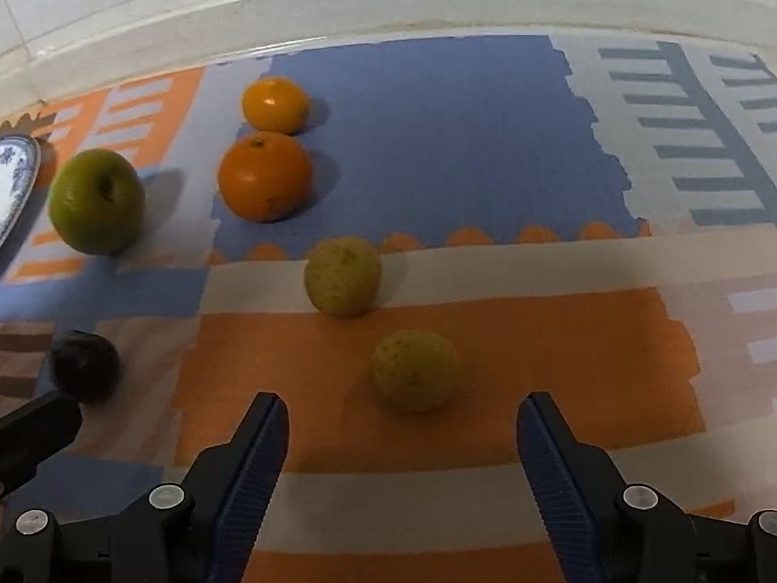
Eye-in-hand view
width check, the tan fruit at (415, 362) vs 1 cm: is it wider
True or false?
true
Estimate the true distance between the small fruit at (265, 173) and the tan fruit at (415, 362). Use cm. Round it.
They're about 10 cm apart.
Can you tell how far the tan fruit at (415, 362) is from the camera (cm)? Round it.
Around 14 cm.
